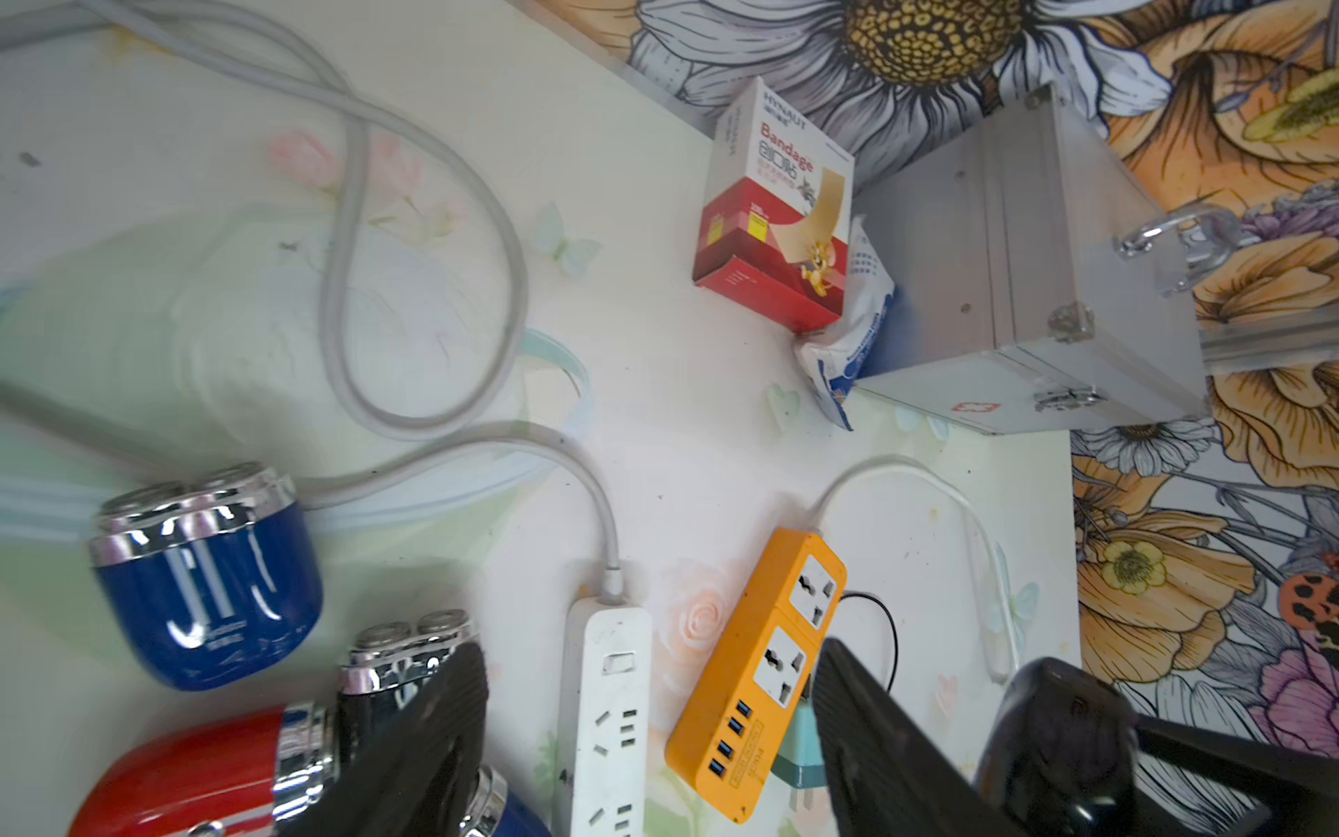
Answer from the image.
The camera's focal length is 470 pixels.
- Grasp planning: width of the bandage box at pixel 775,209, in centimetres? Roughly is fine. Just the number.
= 11
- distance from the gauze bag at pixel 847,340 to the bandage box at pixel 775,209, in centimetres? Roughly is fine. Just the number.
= 10
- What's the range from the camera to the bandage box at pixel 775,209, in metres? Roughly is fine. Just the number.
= 0.32
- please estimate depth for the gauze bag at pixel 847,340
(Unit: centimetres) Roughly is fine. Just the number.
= 33
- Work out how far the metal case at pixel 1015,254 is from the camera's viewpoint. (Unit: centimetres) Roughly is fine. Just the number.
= 29
